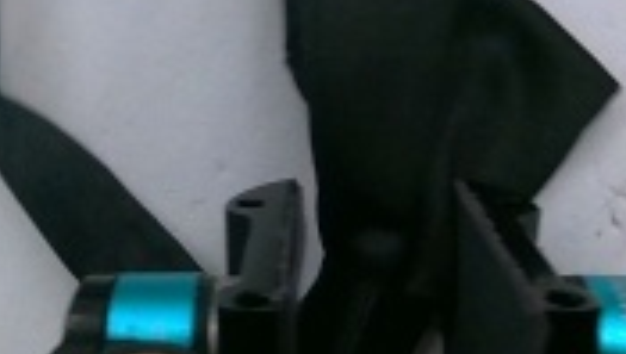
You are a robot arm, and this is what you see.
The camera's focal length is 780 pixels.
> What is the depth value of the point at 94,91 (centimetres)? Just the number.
12.0
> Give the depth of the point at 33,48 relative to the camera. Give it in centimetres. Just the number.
12.2
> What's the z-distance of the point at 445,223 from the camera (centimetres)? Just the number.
8.9
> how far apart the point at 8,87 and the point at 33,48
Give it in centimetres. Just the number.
0.7
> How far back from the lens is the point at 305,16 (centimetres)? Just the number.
11.3
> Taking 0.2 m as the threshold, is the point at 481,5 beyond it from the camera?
Nope
